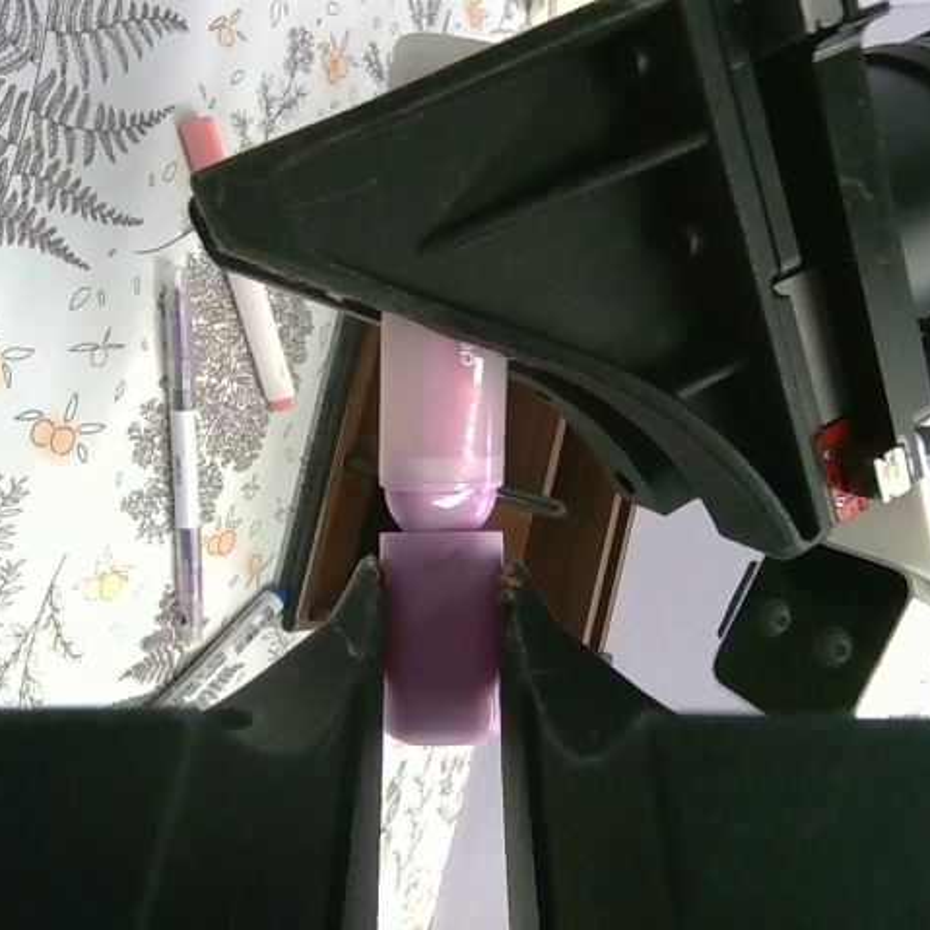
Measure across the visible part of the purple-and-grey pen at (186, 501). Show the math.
Real span ≈ 14.9 cm
Edges: (176, 272), (193, 637)
Span in pixels = √((193 - 176)² + (637 - 272)²) = 365 px
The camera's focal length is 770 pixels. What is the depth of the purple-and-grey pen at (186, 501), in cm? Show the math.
Distance from the camera = focal length · real span / span in pixels = 770 · 14.9 / 365 = 31.4 cm
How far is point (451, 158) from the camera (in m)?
0.120
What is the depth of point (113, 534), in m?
0.284
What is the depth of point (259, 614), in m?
0.353
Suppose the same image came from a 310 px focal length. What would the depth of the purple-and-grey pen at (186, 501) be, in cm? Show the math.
Distance from the camera = focal length · real span / span in pixels = 310 · 14.9 / 365 = 12.7 cm
